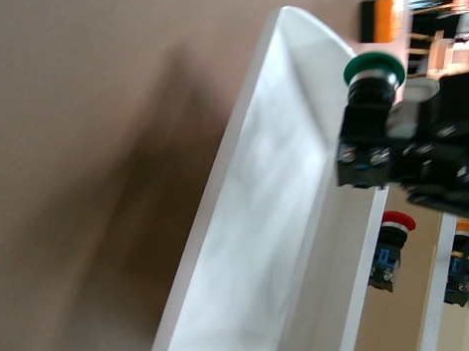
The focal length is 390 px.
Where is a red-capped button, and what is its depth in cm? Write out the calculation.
Location: (391, 248)
Edges: (381, 290), (401, 211)
Apparent size = sqrt((401 - 381)^2 + (290 - 211)^2) = 81 px
Physical size: about 8.2 cm
Depth = focal length * physical size / apparent size = 390 * 8.2 / 81 = 39.5 cm
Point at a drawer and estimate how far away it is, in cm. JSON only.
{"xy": [265, 236], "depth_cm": 34.2}
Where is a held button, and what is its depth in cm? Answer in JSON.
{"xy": [371, 65], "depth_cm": 24.4}
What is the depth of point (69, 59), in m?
0.228
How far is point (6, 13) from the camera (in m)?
0.194
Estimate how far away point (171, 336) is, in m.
0.218
